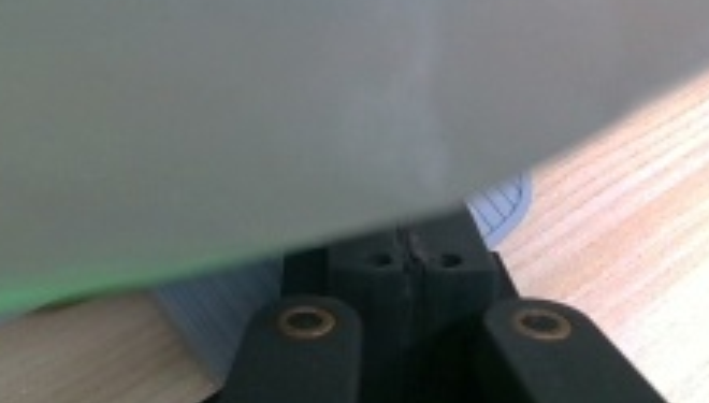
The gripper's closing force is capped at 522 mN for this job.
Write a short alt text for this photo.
A blurry grey object with a green edge hangs in front of a black gripper, above a wood-grain surface.

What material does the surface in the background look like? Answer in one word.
Wood

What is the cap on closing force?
522 mN

Which sits in front relative to the camera, the spot at (636, 85) or the point seen at (124, 37)?
The point seen at (124, 37).

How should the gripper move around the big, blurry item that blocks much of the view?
Move slowly and avoid bumping it, since it is very close to the camera and hides what's behind it.

The point seen at (124, 37) is how far from the spot at (636, 85) in millimeters?
~121 millimetres.

Estimate depth: the spot at (452, 111). [millimeters]
~151 millimetres.

What depth does the camera see the spot at (175, 82) at in millimeters?
~133 millimetres.

